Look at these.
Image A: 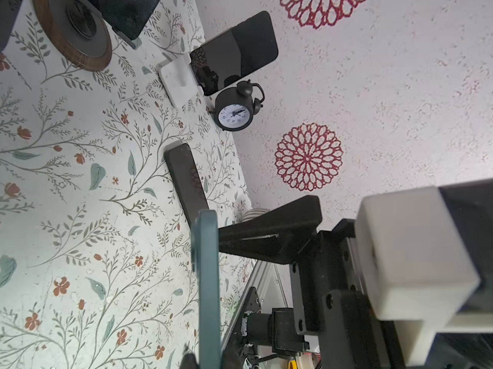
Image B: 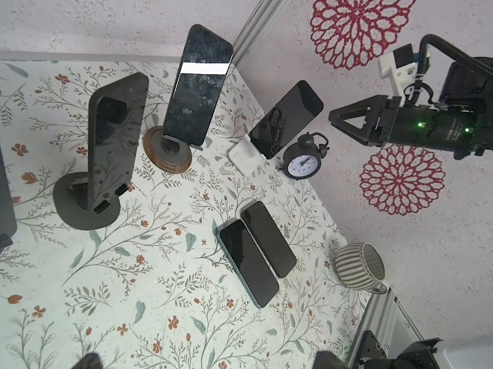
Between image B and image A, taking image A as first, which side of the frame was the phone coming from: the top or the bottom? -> the top
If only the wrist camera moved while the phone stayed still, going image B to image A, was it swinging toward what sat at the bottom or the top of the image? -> the bottom
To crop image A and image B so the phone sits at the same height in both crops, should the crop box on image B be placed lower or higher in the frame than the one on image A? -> lower
